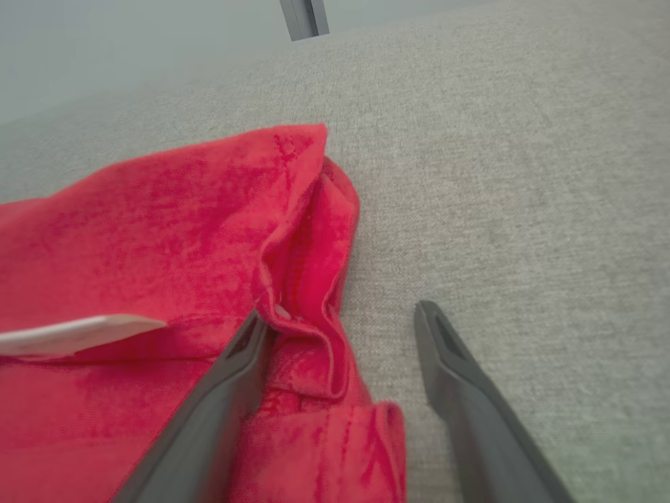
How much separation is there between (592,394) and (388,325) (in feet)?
0.164

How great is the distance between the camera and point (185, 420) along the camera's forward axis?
0.215 ft

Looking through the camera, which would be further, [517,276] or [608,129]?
[608,129]

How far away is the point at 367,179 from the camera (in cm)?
13.6

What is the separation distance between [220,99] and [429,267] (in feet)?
0.605

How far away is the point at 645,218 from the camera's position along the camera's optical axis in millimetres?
98

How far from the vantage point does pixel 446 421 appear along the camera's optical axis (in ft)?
0.248

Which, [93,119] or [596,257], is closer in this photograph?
[596,257]

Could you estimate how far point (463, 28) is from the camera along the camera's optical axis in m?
0.219

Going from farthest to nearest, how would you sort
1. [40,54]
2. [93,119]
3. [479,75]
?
[40,54], [93,119], [479,75]

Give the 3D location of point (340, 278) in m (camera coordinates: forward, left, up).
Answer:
(0.102, -0.001, -0.008)

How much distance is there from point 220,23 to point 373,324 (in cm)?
68.2

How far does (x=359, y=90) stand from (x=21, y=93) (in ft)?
2.927

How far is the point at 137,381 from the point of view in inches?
3.88

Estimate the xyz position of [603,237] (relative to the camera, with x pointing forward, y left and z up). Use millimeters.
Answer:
(97, -77, 4)

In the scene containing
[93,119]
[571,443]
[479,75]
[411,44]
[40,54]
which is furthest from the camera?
[40,54]

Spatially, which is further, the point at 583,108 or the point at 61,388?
the point at 583,108

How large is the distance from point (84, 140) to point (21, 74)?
703 mm

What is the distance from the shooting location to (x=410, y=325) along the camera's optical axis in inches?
3.68

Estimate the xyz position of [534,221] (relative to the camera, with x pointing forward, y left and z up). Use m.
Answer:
(0.106, -0.062, 0.009)

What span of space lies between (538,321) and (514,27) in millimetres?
198

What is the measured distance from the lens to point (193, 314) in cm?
10.5

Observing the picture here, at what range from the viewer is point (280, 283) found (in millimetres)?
101
